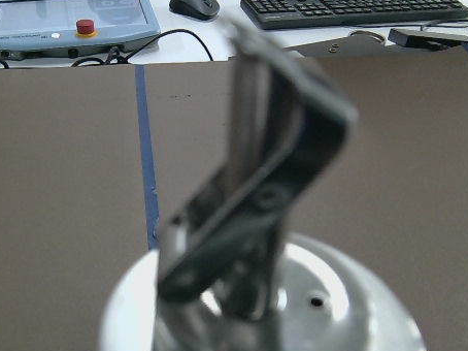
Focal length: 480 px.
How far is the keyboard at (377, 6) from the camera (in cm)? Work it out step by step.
True size ≈ 43.8 cm
Endpoints: (247, 13), (459, 2)
Apparent size = √((459 − 247)² + (13 − 2)²) = 212 px
Depth = focal length × true size ÷ apparent size = 480 × 43.8 ÷ 212 = 99.2 cm
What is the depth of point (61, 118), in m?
0.459
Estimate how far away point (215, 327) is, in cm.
14.3
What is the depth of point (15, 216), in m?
0.357
